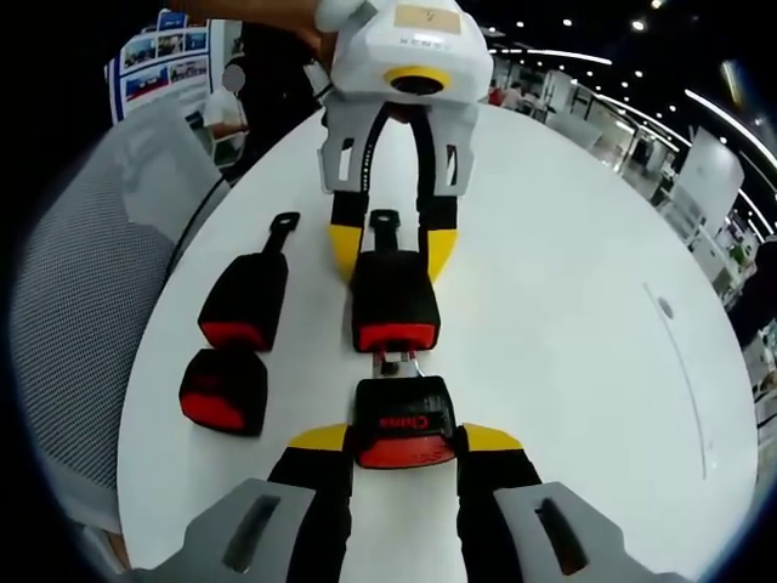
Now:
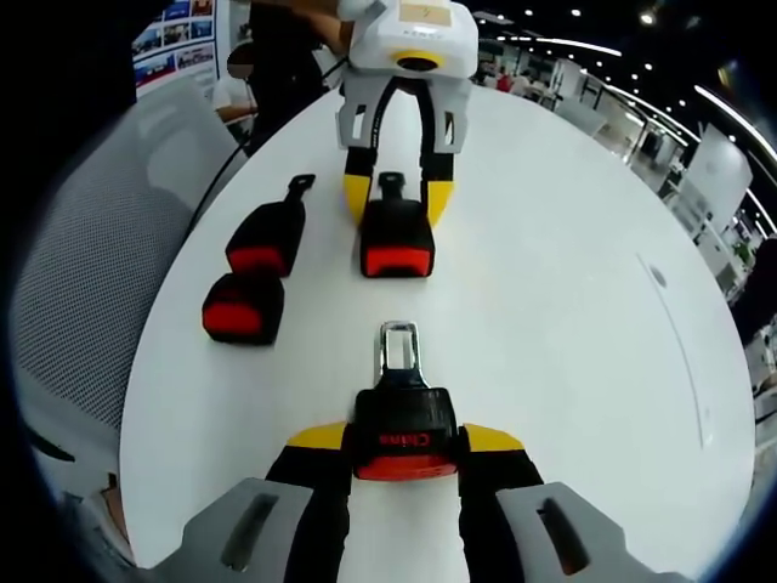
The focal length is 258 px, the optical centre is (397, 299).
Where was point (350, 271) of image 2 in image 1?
[341, 341]
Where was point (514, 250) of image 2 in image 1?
[525, 304]
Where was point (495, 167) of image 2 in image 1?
[499, 197]
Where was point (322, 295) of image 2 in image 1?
[310, 375]
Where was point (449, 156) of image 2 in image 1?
[452, 199]
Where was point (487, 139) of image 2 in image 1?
[487, 162]
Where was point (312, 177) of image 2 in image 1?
[297, 217]
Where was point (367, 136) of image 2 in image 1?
[356, 177]
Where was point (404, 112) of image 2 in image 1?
[398, 133]
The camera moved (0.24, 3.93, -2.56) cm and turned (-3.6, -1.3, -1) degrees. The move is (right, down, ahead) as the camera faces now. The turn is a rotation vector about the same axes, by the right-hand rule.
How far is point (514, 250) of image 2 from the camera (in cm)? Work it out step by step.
Same point in image 1: (525, 304)
Lens distortion: too large to triangulate
Depth ≈ 22.0 cm
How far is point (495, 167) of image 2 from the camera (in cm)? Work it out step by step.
Same point in image 1: (499, 197)
Lens distortion: too large to triangulate
Depth ≈ 32.2 cm
